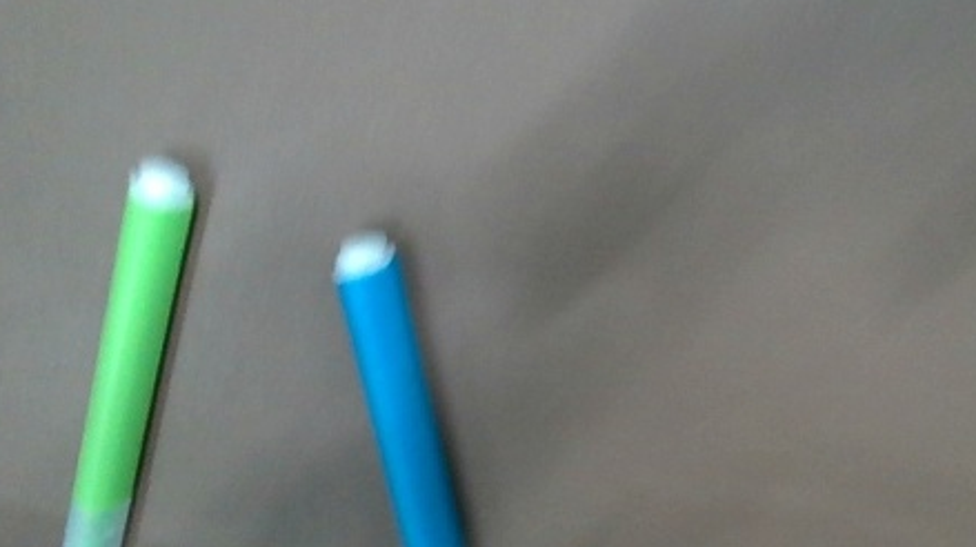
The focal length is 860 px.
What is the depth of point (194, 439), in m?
0.239
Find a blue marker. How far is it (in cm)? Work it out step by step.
Location: (367, 263)
Endpoints: (383, 463), (443, 448)
Size in the image = √((443 − 383)² + (463 − 448)²) = 62 px
True size ≈ 1.6 cm
Depth = focal length × true size / size in the image = 860 × 1.6 / 62 = 22.2 cm
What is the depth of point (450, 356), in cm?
23.2
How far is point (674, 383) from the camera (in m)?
0.235
